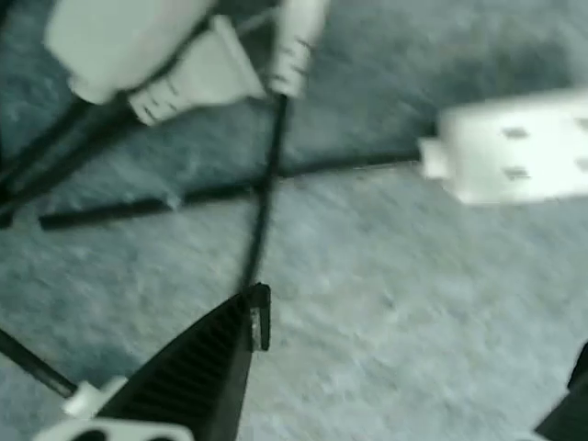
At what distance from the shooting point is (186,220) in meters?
0.145

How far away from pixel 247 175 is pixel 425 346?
97 mm

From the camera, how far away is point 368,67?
133mm

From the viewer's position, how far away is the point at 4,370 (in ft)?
0.520

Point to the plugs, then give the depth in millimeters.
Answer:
(194, 77), 128 millimeters

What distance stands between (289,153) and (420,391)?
111mm

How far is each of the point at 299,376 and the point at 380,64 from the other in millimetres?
120

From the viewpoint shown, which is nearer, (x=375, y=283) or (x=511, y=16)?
(x=511, y=16)

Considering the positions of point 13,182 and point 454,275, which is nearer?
point 13,182

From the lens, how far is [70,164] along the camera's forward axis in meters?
0.135

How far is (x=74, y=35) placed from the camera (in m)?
0.107

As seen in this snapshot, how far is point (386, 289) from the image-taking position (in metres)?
0.157

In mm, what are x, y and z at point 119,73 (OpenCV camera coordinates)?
(-53, -42, 119)

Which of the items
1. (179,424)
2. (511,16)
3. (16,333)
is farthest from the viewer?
(16,333)

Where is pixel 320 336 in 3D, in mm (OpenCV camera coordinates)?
(6, 45, 161)

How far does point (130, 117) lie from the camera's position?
0.133 meters

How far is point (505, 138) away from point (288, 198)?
7.0 centimetres

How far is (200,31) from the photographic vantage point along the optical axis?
0.411 ft
